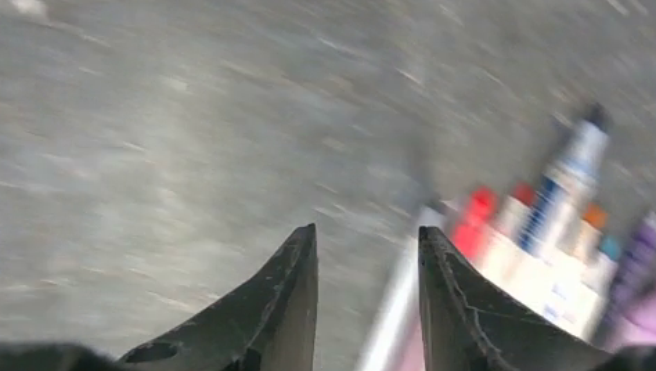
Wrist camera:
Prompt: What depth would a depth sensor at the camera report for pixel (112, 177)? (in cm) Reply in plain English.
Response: 24.3 centimeters from the camera.

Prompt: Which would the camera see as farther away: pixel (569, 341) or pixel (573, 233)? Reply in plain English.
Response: Farther: pixel (573, 233)

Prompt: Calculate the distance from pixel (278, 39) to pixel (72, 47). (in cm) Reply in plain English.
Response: I get 7.9 centimeters.

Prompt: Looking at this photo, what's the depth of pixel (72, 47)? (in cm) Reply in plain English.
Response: 23.5 centimeters, roughly.

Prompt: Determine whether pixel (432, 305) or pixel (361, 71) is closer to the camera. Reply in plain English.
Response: Pixel (432, 305), I think.

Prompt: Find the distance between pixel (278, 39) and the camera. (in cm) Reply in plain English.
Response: 22.6 centimeters, roughly.

